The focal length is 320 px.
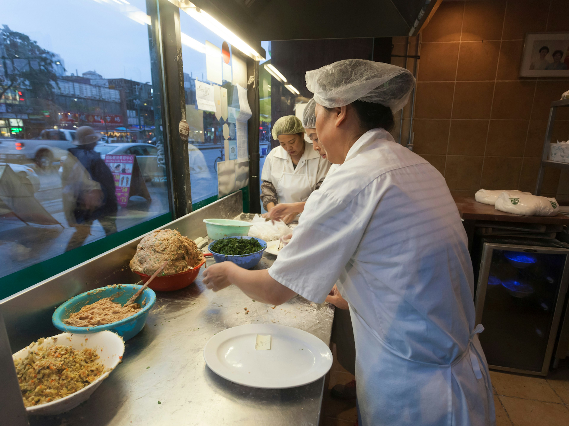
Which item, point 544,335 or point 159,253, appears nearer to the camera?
point 159,253

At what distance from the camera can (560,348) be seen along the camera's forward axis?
8.15ft

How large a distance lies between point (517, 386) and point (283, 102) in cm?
341

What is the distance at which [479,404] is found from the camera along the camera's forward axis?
3.37 feet

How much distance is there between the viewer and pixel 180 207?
6.82 feet

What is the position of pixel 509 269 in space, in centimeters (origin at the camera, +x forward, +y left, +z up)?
(248, -175, -44)

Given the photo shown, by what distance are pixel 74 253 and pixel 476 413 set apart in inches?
62.9

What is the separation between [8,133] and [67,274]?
1.70 feet

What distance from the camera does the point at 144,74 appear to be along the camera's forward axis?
1733mm

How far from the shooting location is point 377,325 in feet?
3.32

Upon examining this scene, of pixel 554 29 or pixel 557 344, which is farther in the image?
pixel 554 29

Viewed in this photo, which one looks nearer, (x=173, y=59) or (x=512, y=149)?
(x=173, y=59)

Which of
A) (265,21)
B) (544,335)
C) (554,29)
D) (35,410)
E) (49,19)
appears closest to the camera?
(35,410)

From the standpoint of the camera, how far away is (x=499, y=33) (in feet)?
10.9

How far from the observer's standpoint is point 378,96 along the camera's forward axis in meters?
1.13

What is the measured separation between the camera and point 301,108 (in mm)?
3564

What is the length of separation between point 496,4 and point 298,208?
3182mm

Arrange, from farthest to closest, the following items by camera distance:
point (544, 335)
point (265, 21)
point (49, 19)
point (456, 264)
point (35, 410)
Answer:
point (544, 335) > point (265, 21) > point (49, 19) > point (456, 264) > point (35, 410)

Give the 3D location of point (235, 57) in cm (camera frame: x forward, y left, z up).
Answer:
(282, 43, 137)

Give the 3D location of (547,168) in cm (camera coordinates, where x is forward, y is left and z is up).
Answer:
(344, -283, 48)

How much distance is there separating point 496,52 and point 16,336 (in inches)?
173

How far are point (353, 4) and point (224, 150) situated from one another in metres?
1.46

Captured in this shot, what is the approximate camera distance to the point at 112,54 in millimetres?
1483
